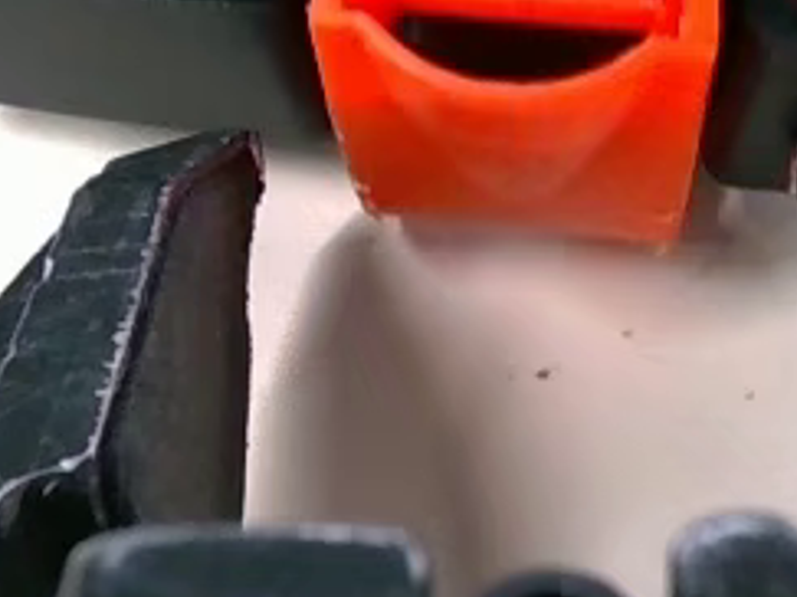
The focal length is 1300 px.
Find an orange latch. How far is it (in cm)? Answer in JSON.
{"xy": [592, 149], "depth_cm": 9.6}
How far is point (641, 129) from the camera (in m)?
0.093
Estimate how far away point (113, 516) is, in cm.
6.2
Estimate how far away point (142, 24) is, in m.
0.105
